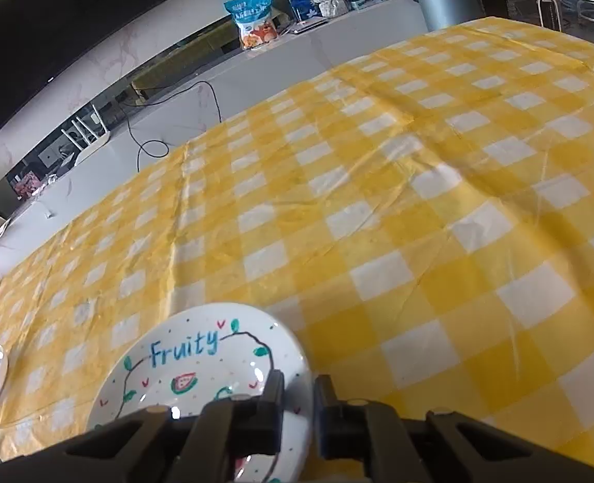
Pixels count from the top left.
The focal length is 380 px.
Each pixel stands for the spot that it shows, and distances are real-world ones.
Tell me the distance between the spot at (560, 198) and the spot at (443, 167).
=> 8.7 centimetres.
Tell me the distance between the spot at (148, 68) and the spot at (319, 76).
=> 136.0 centimetres.
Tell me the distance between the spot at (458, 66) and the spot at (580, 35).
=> 163.6 centimetres.
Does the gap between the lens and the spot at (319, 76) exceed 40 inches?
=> No.
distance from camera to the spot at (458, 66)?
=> 37.8 centimetres.
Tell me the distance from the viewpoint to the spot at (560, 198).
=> 19.3 centimetres.
